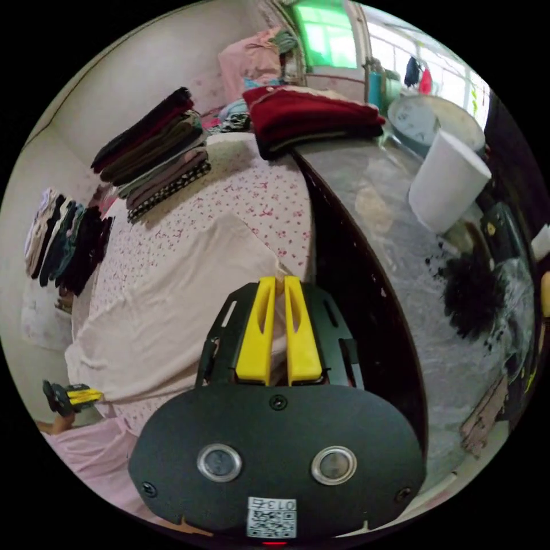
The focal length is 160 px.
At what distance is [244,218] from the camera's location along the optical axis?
31.6 cm

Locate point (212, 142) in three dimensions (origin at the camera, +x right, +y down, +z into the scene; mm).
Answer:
(-283, -616, 533)

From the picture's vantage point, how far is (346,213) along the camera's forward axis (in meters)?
0.245

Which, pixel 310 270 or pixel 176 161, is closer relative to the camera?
pixel 310 270

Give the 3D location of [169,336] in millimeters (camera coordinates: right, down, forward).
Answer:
(-203, 109, 256)

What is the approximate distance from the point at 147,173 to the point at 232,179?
11.72 inches

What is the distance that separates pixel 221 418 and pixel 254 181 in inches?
16.97

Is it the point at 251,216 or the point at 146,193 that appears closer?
the point at 251,216

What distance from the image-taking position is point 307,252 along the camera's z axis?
264 mm

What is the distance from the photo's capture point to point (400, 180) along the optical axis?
0.791ft

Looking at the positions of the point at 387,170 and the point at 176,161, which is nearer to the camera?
the point at 387,170

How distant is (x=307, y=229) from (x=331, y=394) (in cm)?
27.0

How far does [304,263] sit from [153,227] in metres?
0.460

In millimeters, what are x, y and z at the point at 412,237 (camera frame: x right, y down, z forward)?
(224, -69, 200)

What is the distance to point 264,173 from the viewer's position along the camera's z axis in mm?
359

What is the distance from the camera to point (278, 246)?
0.278 m

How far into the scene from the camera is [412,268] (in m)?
0.187

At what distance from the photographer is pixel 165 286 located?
0.976ft

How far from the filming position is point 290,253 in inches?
10.57

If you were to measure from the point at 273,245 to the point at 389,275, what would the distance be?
0.638 feet

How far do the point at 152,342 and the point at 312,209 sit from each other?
42.7 cm
